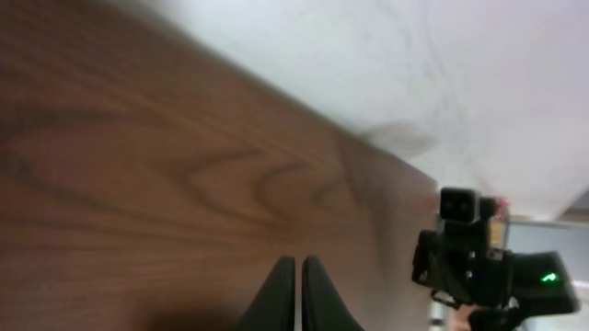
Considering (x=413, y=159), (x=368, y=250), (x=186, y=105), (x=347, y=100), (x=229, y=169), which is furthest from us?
(x=413, y=159)

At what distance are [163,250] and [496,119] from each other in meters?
0.446

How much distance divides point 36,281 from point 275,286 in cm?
17.8

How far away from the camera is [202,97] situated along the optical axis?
0.850 feet

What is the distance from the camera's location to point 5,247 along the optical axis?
0.523 feet

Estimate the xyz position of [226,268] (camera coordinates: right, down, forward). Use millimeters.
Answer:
(-65, 96, 278)

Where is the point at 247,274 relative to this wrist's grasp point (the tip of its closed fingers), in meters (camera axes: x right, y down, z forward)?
(-0.048, 0.076, 0.203)

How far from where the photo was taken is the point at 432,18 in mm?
230

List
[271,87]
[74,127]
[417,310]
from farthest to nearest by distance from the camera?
[417,310]
[271,87]
[74,127]

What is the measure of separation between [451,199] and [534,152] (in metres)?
0.320

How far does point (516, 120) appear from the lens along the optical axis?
0.412 m

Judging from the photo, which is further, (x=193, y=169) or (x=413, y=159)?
(x=413, y=159)

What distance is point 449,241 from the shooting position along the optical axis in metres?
0.334

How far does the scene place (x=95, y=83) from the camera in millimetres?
193

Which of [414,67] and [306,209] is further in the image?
[306,209]

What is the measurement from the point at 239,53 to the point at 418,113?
0.838 ft

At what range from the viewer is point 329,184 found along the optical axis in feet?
1.399

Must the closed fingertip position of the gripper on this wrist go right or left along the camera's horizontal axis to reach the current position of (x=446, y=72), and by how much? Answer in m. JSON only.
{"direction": "right", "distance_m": 0.154}

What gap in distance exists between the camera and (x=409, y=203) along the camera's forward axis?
0.721 meters

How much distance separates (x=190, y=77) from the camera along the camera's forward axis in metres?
0.250

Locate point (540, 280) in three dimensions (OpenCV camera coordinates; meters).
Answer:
(0.282, 0.134, 0.341)

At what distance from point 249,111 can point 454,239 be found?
0.266 m

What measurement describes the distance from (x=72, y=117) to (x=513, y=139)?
58.7 centimetres

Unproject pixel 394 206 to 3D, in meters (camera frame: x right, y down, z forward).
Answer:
(0.209, 0.088, 0.637)

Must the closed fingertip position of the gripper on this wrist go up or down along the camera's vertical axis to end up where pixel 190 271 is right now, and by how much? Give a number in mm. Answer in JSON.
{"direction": "down", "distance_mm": 55}

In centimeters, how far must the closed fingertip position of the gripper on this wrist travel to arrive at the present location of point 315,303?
3.3

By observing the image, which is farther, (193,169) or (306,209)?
(306,209)
